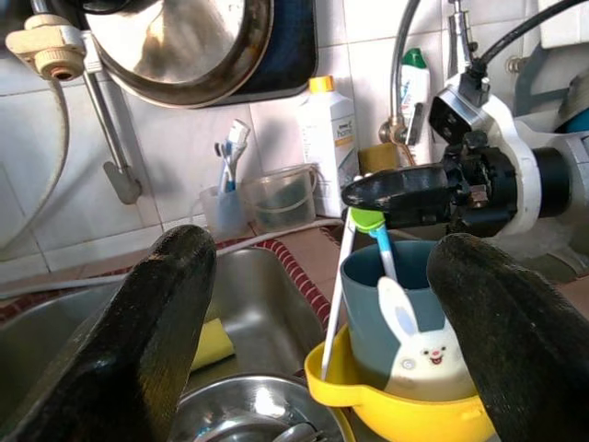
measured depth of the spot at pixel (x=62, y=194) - 0.582 meters
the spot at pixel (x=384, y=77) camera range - 0.688 meters
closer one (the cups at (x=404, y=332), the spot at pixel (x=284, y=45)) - the cups at (x=404, y=332)
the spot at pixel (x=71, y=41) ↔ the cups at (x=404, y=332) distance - 0.402 meters
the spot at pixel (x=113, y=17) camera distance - 0.492 meters
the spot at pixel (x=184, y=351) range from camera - 0.077 meters
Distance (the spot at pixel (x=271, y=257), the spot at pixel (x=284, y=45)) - 0.327 meters
